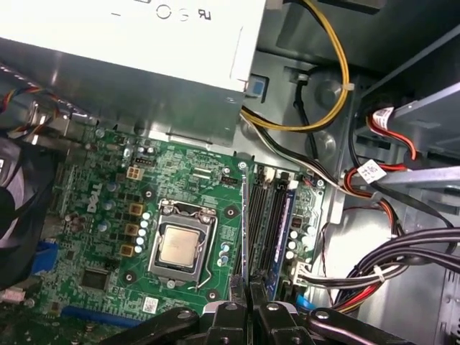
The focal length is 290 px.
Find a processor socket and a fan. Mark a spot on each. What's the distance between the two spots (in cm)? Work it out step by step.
Processor socket: at (185, 229), depth ≈ 25.0 cm
Fan: at (27, 165), depth ≈ 18.4 cm
Gap across the image ≈ 10.8 cm
Depth gap = 25.0 − 18.4 = 6.6 cm
Distance = √(gap across the image² + depth gap²) = √(10.8² + 6.6²) = 12.7 cm
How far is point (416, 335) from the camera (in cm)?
27.3
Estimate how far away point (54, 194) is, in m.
0.253
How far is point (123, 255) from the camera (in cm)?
25.2
